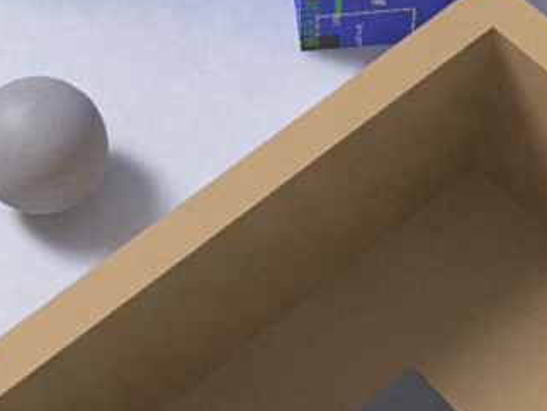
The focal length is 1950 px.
viewer distance to the ball at [39, 145]: 59 centimetres.
the ball at [39, 145] ↔ pixel [284, 102] distance: 9 centimetres.
distance from camera to pixel [293, 14]: 66 centimetres.
